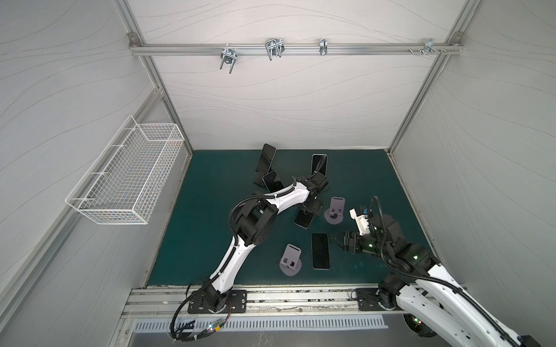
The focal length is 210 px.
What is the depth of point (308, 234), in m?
0.908
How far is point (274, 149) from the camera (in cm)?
102.0
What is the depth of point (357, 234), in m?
0.667
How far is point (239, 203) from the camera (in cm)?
54.0
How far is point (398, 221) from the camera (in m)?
0.572
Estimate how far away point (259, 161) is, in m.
1.053
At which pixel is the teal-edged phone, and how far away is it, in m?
(319, 262), 0.827 m
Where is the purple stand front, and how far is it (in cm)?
(290, 264), 78.3 cm
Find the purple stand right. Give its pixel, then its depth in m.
(334, 215), 0.918 m
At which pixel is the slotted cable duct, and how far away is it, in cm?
(369, 320), 72.5 cm
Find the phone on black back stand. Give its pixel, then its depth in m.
(265, 155), 1.387 m
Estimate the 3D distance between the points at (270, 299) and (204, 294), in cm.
24.0
